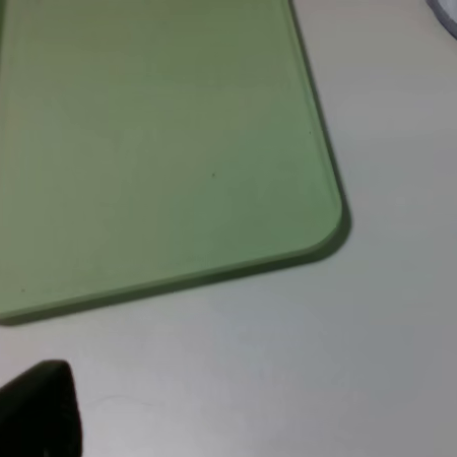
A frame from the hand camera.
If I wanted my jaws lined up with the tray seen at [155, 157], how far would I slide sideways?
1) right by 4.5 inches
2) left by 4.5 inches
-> 2
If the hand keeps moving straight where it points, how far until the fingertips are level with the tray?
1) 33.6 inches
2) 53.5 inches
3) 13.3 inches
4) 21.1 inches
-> 3
